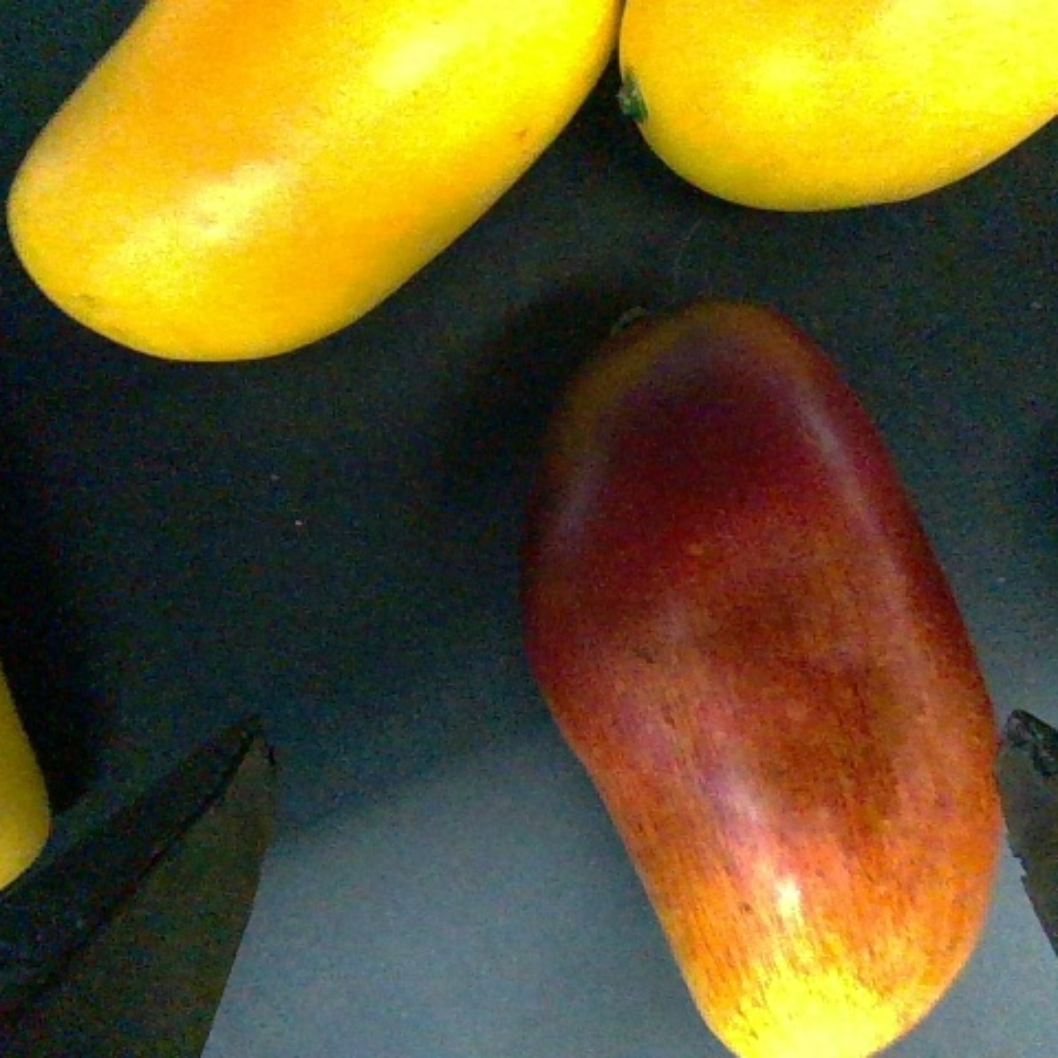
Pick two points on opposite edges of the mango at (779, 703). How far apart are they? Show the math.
Actual size ≈ 10.7 cm
Endpoints: (605, 350), (929, 1008)
Size in the image = sqrt((929 - 605)^2 + (1008 - 350)^2) = 733 px
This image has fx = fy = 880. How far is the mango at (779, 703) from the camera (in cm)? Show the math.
Distance = focal length * actual size / size in the image = 880 * 10.7 / 733 = 12.8 cm
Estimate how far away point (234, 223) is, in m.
0.14
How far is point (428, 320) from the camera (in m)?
0.18
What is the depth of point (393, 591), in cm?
18.1
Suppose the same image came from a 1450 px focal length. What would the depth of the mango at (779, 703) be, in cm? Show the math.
Distance = focal length * actual size / size in the image = 1450 * 10.7 / 733 = 21.2 cm
